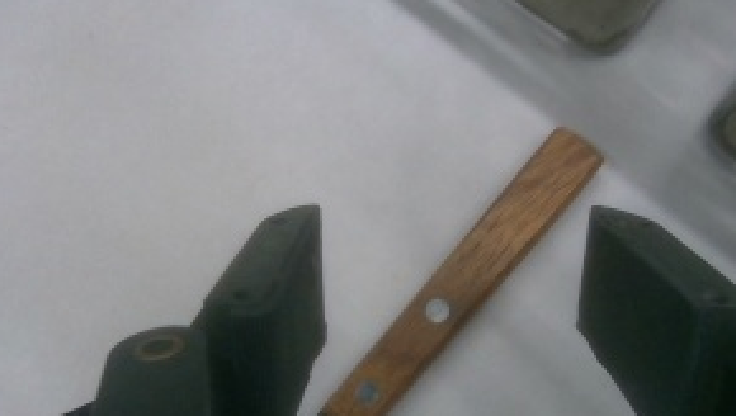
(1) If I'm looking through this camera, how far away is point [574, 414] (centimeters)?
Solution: 13.9
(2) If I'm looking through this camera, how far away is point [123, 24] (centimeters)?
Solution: 18.9
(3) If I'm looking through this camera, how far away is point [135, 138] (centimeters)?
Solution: 17.8
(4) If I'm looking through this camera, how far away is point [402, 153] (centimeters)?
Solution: 16.3
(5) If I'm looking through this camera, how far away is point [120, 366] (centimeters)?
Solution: 6.5
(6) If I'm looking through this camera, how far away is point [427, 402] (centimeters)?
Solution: 14.5
